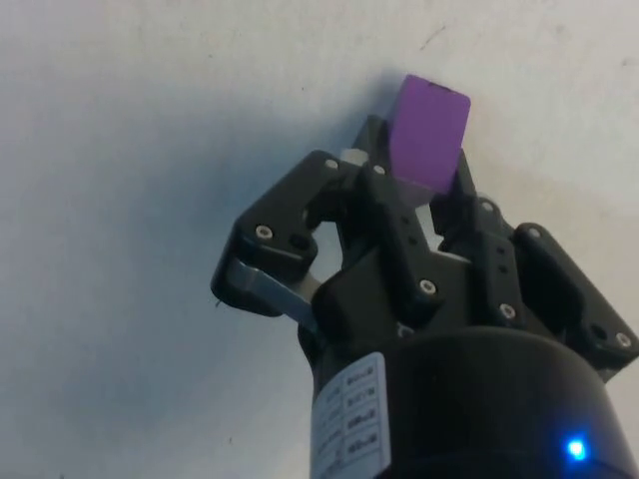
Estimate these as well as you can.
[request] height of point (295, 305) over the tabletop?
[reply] 13.5 centimetres
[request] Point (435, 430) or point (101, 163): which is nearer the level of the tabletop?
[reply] point (101, 163)
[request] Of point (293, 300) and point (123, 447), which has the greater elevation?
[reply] point (293, 300)
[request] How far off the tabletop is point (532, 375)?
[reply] 17.3 centimetres
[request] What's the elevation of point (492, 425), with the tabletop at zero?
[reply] 18.5 centimetres
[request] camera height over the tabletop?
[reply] 24.9 centimetres
